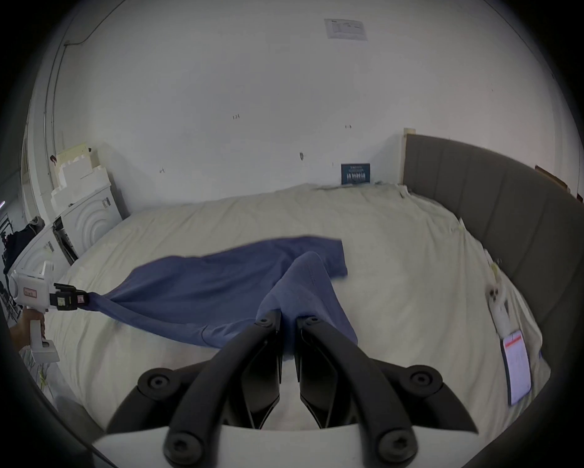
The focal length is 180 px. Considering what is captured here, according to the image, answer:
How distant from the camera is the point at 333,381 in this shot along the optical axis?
5.4 centimetres

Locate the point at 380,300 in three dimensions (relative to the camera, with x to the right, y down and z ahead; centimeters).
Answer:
(17.6, 13.1, 30.5)

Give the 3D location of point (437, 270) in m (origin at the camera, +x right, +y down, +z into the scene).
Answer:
(0.343, 0.087, 0.319)

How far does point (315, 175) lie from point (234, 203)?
0.476 metres

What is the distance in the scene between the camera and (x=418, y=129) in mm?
765

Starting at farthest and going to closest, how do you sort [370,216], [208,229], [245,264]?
[208,229] > [370,216] > [245,264]

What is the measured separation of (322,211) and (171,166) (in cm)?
105.5

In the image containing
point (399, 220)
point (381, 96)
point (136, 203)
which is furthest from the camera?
point (136, 203)

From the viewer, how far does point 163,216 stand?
0.870 m

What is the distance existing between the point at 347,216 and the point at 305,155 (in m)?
0.517

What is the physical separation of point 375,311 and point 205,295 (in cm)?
35.5

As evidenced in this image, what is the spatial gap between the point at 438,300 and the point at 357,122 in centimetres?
92.4

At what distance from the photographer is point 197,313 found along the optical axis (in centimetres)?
31.2

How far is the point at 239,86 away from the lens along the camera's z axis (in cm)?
71.8

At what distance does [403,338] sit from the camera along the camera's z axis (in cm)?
23.1

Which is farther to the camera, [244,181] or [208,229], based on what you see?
[244,181]

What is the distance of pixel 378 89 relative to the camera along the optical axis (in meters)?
0.679

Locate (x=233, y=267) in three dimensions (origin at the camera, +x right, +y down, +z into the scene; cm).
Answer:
(-14.7, 8.4, 42.2)

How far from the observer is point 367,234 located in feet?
1.604

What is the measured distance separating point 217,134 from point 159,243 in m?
0.685

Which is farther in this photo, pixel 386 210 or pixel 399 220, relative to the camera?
pixel 386 210

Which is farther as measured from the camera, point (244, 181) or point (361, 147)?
point (244, 181)

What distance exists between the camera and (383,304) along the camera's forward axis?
297mm
